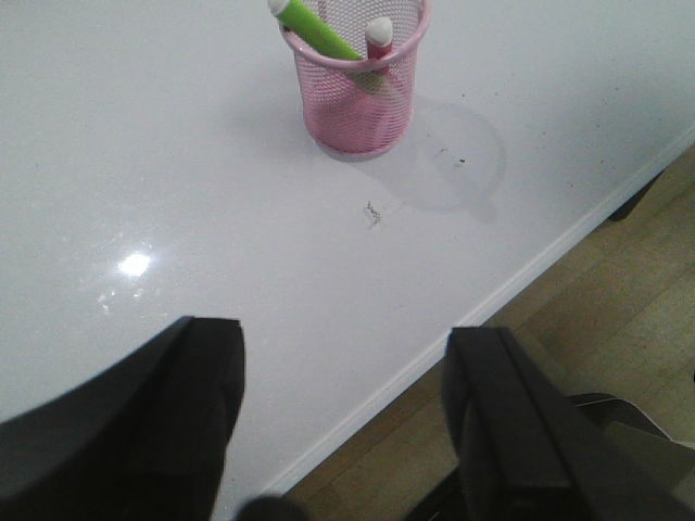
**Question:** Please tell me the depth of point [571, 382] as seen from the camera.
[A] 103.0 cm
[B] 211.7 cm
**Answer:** [A] 103.0 cm

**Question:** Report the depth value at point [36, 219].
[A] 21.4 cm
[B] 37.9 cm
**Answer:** [B] 37.9 cm

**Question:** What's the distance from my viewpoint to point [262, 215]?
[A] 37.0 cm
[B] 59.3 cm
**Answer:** [A] 37.0 cm

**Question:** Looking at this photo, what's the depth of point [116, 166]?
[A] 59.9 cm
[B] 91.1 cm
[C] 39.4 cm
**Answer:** [C] 39.4 cm

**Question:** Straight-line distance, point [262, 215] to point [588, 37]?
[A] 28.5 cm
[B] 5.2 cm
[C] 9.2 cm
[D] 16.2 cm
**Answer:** [A] 28.5 cm

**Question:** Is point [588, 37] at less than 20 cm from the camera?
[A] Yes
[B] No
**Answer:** [B] No

